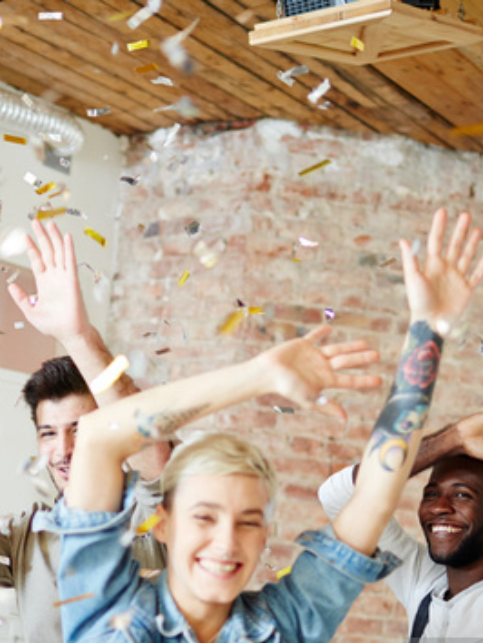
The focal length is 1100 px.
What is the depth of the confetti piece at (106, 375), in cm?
189.3
